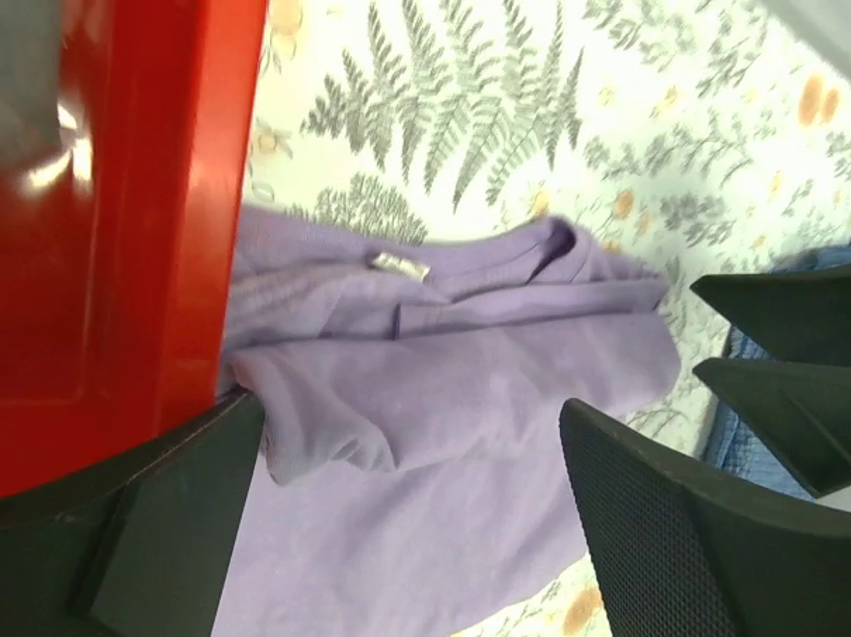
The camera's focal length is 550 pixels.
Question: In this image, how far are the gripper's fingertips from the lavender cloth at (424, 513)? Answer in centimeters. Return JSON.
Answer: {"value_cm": 14.6}

